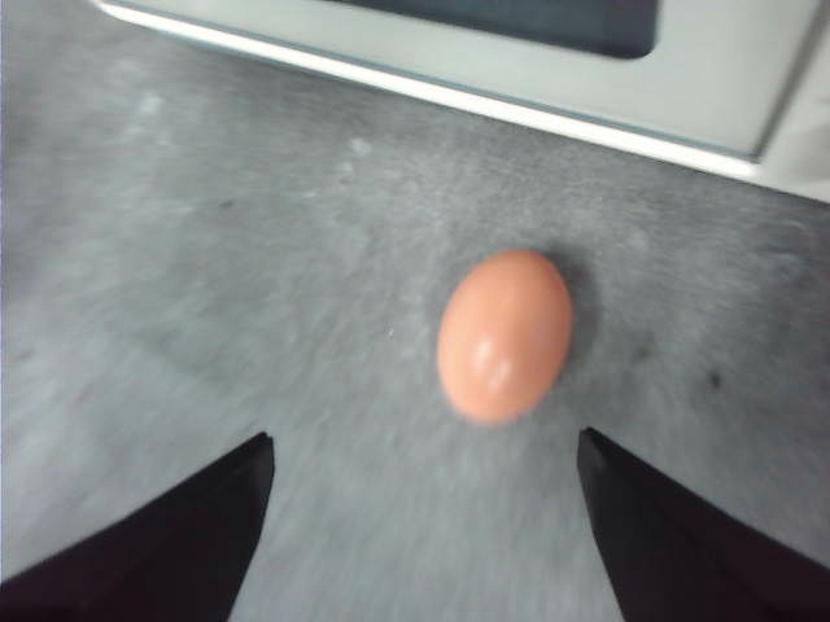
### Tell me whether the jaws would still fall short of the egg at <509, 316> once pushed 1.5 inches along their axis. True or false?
true

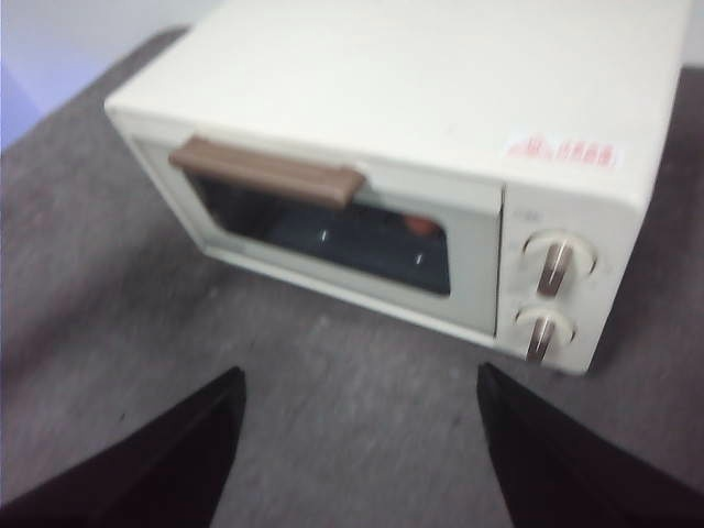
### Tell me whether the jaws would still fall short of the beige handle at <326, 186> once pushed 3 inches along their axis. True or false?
true

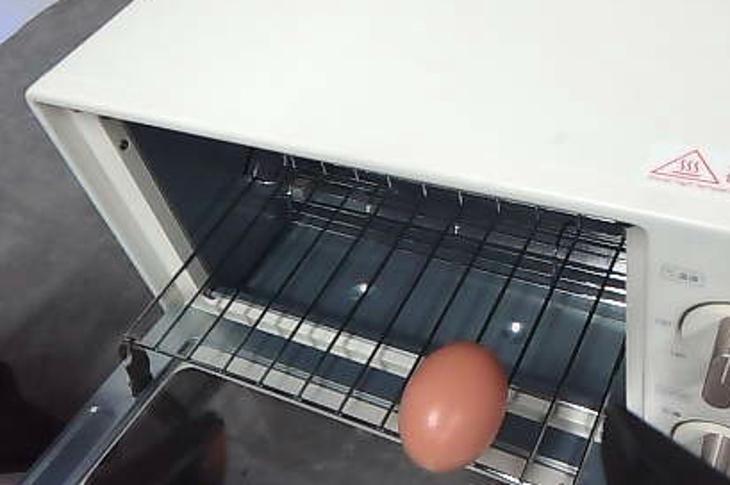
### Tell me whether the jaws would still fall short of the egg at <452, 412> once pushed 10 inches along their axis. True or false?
false

